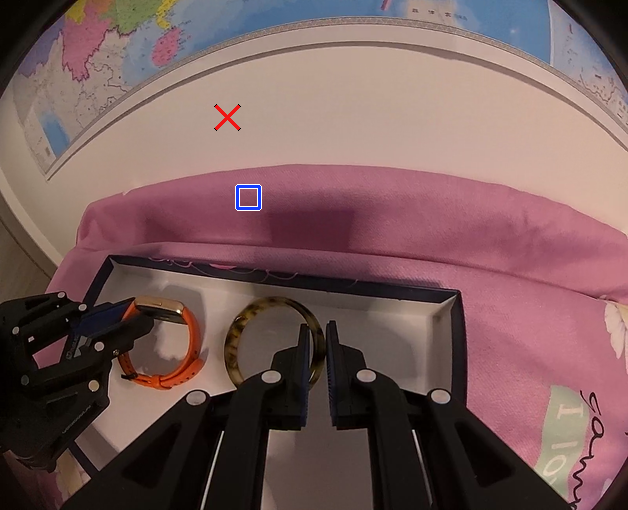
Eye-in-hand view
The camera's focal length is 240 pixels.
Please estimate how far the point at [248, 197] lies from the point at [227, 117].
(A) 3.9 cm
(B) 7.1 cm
B
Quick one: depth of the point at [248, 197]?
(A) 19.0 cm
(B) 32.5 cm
A
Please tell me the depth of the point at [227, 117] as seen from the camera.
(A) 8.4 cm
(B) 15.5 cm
B
